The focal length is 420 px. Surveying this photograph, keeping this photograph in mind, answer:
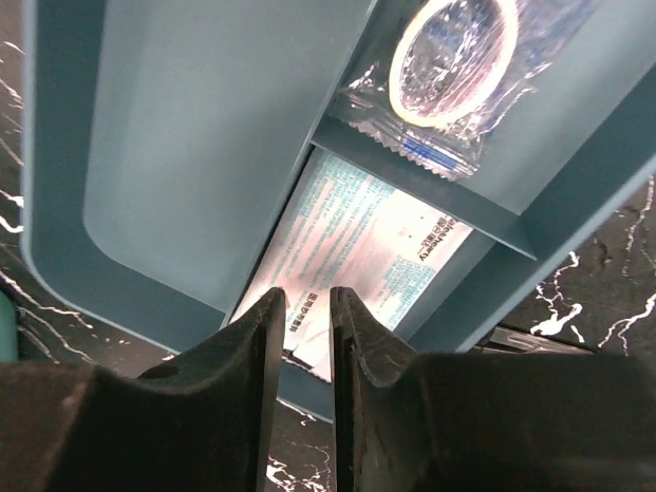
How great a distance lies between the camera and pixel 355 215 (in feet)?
0.469

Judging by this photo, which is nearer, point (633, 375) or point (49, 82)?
point (633, 375)

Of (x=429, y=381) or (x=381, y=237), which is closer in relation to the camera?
(x=429, y=381)

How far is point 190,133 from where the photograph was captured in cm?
14.3

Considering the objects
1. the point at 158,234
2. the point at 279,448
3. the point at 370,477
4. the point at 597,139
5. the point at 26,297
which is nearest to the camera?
the point at 370,477

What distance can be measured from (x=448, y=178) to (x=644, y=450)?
11.6 cm

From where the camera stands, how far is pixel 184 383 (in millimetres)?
64

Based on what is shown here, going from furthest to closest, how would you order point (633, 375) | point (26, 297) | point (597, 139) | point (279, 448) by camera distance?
point (279, 448), point (26, 297), point (597, 139), point (633, 375)

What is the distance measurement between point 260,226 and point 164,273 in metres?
0.055

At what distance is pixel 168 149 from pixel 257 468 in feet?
0.359

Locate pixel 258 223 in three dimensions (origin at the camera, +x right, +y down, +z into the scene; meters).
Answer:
(-0.027, -0.009, 0.160)

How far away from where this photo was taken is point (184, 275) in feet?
0.596

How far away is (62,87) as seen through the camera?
125 mm

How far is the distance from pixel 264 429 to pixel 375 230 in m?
0.074

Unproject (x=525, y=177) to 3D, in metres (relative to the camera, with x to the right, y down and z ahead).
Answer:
(0.064, -0.022, 0.134)

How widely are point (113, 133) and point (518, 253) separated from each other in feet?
0.475

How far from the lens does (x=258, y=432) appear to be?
9.2cm

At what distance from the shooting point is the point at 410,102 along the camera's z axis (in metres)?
0.117

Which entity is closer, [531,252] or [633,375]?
[633,375]

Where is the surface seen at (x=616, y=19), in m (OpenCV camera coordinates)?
(0.075, -0.059, 0.107)

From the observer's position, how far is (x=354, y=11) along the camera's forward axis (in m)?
0.114

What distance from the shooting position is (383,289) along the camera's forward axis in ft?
0.523

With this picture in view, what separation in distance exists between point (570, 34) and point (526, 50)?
1.1 centimetres
